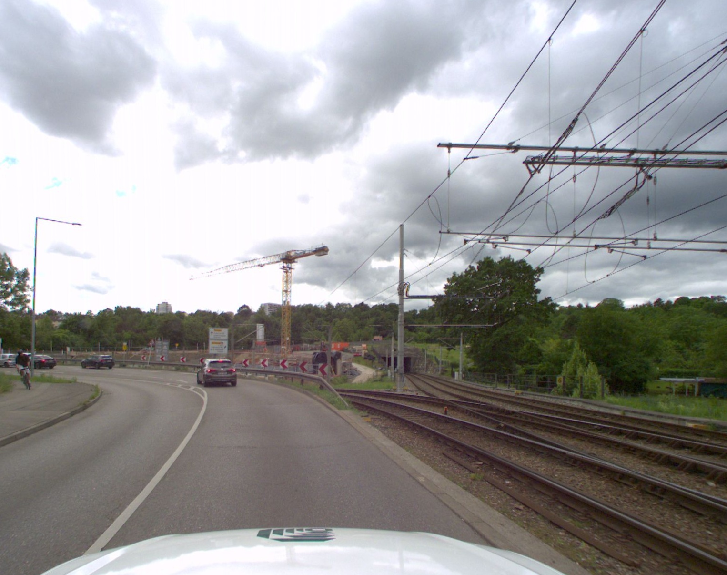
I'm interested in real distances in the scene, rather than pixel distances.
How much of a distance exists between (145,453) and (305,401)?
32.1ft

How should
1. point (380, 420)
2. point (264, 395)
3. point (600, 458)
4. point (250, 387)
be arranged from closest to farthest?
point (600, 458) → point (380, 420) → point (264, 395) → point (250, 387)

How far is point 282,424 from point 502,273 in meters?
76.8

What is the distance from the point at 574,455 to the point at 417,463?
268 centimetres

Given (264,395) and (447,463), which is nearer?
(447,463)

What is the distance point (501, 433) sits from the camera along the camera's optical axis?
38.9ft

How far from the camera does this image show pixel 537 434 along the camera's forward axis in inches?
414

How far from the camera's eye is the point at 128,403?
16045 mm

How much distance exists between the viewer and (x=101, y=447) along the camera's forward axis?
7.75 meters

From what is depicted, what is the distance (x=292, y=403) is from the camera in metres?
16.1

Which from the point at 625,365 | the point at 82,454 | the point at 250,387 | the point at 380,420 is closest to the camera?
the point at 82,454

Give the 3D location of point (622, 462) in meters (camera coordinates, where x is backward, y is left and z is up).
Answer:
(-8.32, -4.31, -2.96)

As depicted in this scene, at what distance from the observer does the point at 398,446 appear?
8364 mm

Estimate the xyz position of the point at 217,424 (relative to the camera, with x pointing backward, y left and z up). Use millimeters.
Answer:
(-10804, 3677, -3343)

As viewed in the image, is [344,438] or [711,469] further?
[344,438]

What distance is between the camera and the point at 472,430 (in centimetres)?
1193

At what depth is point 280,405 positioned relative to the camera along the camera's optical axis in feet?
51.7

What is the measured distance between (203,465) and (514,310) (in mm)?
81490

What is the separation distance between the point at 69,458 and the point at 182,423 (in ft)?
14.4

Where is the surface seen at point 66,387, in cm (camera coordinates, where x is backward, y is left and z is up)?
(-2258, 1628, -527)

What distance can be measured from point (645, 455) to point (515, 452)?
2.19 meters

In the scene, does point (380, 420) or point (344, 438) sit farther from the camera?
point (380, 420)

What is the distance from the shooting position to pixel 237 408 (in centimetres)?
1421
